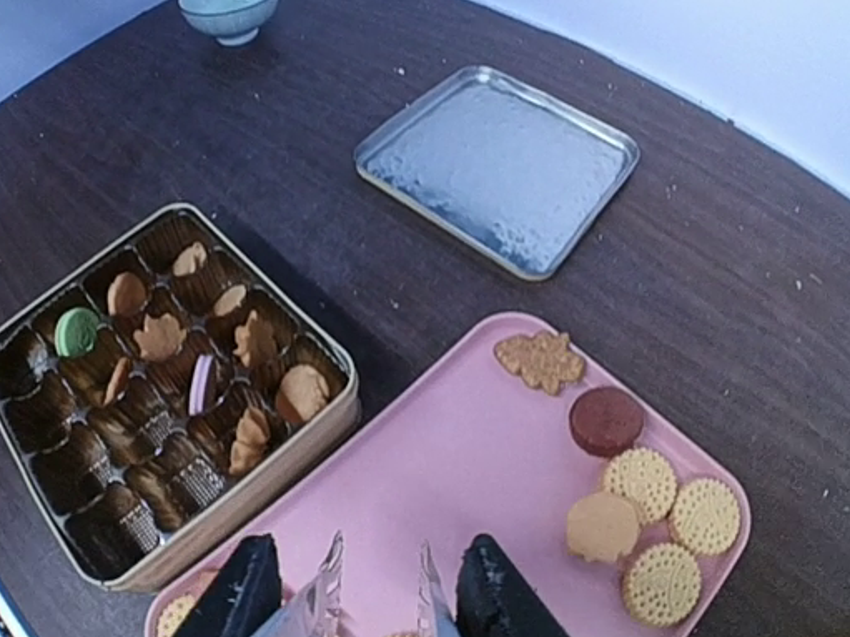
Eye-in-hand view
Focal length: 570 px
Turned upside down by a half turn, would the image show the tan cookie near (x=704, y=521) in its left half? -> yes
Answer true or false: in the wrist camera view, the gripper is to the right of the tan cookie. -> false
